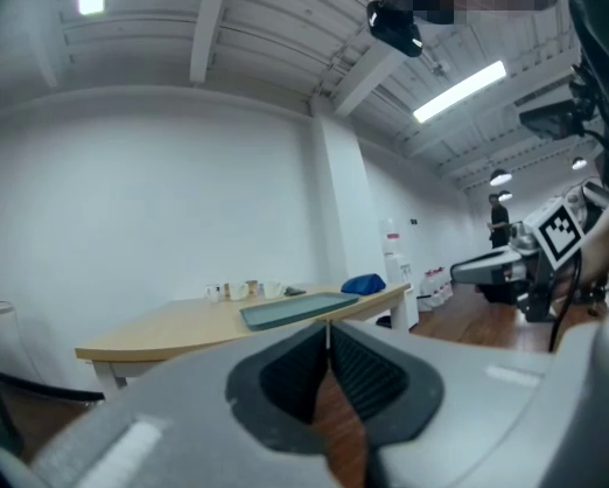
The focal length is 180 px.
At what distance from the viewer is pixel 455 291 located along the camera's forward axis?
2.250 meters

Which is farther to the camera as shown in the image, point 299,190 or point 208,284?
point 299,190

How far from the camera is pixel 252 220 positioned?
1379mm

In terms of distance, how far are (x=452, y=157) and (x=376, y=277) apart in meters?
4.523

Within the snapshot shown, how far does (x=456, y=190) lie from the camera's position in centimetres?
376.7

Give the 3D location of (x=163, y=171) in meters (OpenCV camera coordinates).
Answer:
(-1.107, -0.552, 1.109)

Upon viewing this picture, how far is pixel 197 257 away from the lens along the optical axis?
1159mm

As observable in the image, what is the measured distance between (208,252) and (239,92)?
162.0 centimetres

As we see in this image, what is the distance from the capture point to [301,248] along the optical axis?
151.1cm

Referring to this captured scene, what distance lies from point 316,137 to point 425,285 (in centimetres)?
228.3

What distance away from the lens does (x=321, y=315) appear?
0.425 meters

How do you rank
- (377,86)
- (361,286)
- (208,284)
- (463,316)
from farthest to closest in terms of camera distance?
(377,86)
(463,316)
(208,284)
(361,286)

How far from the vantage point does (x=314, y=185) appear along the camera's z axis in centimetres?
170.4

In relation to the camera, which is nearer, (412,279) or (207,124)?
(207,124)

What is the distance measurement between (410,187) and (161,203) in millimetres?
3255

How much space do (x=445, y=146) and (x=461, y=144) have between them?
40.2 cm

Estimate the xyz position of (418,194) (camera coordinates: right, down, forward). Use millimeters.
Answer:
(1982, -858, 2629)

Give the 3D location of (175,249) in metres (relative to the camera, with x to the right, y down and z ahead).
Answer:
(-0.913, 0.045, 1.099)

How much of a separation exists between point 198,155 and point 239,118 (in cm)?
59.7

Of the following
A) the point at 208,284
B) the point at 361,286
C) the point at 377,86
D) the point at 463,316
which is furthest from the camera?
the point at 377,86

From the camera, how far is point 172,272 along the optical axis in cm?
106.5

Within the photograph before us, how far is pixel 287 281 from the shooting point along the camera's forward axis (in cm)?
140.7
